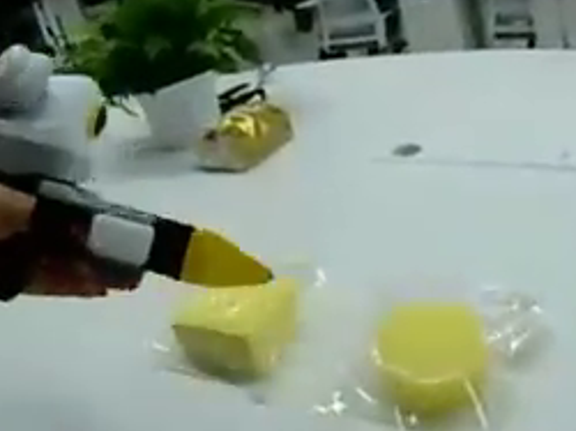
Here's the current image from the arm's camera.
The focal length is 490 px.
Question: To set a cup down right next to the potted plant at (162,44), which side of the image should it go on, right or left? Return JSON.
Answer: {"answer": "left"}

Question: If y coordinates were measured upward from the bottom edge of the photo, which of the potted plant or the gold foil packet at (247,134) would have the smaller y? Return JSON.
Answer: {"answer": "the gold foil packet"}

